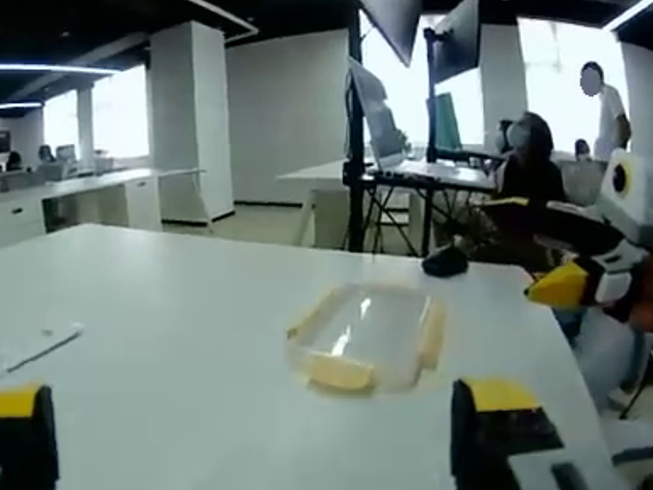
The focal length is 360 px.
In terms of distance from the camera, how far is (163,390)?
0.941ft

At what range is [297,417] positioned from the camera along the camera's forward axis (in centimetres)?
27.2

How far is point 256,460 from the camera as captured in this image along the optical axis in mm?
223

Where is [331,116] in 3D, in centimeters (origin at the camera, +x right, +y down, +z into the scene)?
(11.9, -181.0, 484.7)

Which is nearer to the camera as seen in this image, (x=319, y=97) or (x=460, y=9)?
(x=460, y=9)

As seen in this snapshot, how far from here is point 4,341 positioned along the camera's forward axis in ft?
0.983

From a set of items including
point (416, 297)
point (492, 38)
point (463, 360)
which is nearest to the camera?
point (463, 360)

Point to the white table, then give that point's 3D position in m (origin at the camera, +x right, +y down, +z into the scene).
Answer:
[189,377], at (-0.127, 0.131, 0.311)

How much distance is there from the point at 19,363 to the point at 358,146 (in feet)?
2.543

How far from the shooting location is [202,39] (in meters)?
3.830

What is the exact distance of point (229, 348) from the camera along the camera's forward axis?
1.209ft

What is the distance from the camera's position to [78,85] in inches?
179.54

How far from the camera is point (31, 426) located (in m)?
0.058

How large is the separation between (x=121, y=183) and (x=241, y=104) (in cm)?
306.6

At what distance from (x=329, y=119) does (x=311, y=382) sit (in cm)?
492.2

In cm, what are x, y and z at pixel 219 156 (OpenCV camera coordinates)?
(-139.2, -117.0, 446.7)

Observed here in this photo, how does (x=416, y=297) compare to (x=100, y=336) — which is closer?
(x=100, y=336)

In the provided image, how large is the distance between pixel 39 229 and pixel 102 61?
4061 millimetres
